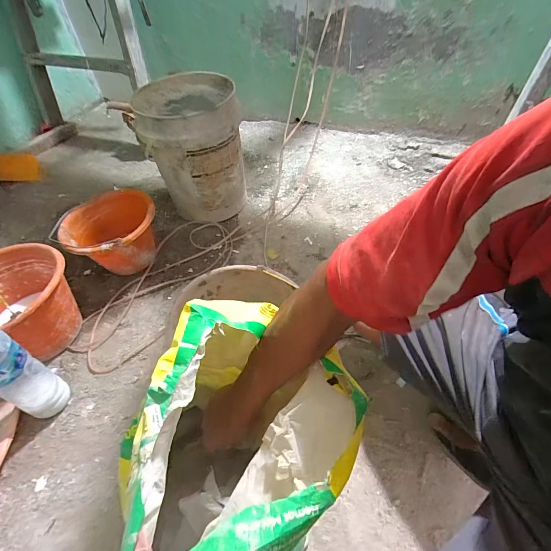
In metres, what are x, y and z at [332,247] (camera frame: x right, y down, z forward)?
(0.180, -0.088, 1.017)

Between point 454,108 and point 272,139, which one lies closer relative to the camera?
point 454,108

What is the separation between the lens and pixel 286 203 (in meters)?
1.16

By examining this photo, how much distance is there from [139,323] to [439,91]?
1306 millimetres

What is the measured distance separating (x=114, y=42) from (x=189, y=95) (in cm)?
51.4

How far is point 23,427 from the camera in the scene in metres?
0.70

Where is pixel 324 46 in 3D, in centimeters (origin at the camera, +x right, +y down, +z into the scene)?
(18.5, -86.0, 121.1)

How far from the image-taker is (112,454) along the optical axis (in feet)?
2.21

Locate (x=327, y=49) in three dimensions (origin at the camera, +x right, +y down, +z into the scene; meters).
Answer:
(0.196, -0.854, 1.217)

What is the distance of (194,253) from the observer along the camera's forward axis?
3.352 feet

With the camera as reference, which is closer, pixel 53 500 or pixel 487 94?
pixel 53 500

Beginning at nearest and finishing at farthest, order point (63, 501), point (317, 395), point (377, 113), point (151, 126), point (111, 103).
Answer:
point (317, 395), point (63, 501), point (151, 126), point (377, 113), point (111, 103)

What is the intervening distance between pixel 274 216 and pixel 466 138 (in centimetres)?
83.8

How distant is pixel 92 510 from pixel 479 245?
78.5cm

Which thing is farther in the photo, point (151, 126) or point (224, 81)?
point (224, 81)

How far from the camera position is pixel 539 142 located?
0.556 ft

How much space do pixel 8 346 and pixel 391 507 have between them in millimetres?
763

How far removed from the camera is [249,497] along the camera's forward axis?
354 mm

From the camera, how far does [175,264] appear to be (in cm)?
99.4

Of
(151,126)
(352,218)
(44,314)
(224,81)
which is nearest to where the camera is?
(44,314)

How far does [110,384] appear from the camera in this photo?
0.77m

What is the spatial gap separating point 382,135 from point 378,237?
4.214ft

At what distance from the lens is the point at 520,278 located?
19.5 centimetres
